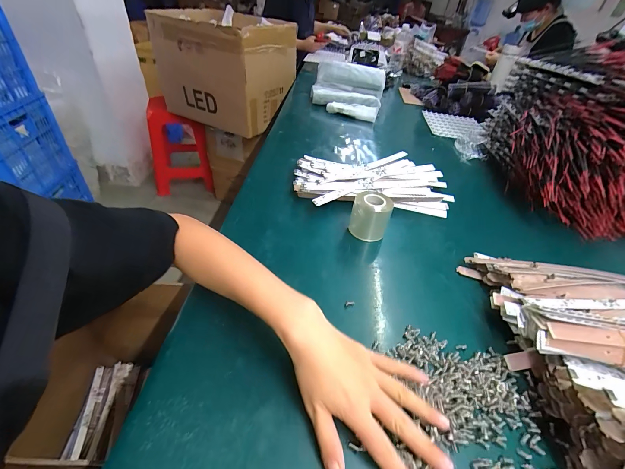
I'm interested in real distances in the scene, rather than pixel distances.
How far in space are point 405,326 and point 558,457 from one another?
176 millimetres

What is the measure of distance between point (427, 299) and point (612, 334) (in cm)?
18.5

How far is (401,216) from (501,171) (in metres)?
0.452

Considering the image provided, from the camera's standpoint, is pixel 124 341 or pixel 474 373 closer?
pixel 474 373

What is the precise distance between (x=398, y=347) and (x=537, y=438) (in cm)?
14.9

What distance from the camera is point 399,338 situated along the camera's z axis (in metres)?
0.355

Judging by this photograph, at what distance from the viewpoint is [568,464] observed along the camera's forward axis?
0.887ft

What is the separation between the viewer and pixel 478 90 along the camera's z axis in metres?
1.123

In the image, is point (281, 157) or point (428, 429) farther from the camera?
point (281, 157)

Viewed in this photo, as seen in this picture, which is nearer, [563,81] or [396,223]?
[396,223]

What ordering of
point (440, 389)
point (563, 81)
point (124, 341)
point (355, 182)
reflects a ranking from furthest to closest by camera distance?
point (124, 341), point (563, 81), point (355, 182), point (440, 389)

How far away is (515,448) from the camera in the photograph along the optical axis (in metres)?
0.277

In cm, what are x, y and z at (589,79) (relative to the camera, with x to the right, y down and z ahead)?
(59.2, -33.1, 61.6)

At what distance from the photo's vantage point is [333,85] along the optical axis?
1129 millimetres

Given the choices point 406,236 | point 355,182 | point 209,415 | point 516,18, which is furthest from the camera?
point 516,18

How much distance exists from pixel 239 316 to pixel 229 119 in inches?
50.96

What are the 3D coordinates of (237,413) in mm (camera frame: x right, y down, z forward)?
(-72, 171, 276)

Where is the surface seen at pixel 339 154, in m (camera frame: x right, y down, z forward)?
(0.073, -0.216, 0.778)

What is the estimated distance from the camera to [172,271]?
2.040 ft

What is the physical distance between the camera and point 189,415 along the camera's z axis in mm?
271

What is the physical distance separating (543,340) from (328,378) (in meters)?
0.230

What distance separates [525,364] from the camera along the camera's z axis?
340 millimetres

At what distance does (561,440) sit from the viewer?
286 mm
